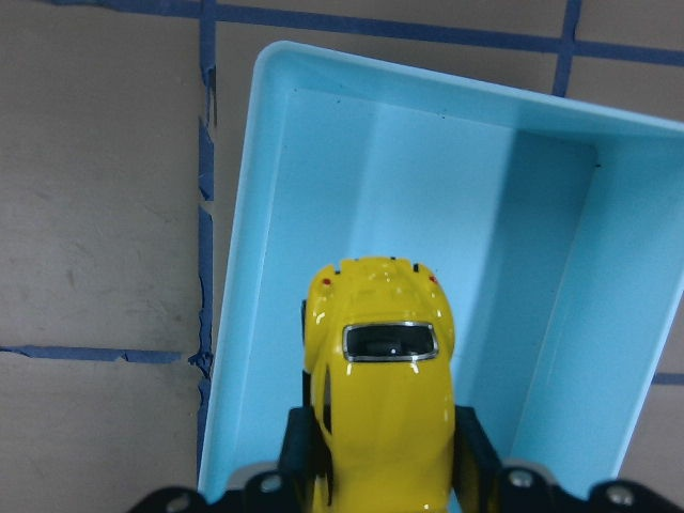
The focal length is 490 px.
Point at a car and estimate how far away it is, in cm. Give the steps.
Location: (379, 374)
Endpoints: (309, 384), (452, 384)
Size in pixels = 452 - 309 = 143 px
Actual size: about 4.2 cm
Depth = focal length * actual size / size in pixels = 490 * 4.2 / 143 = 14.4 cm
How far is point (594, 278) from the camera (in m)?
0.339
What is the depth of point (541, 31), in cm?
32.4
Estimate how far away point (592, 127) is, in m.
0.292
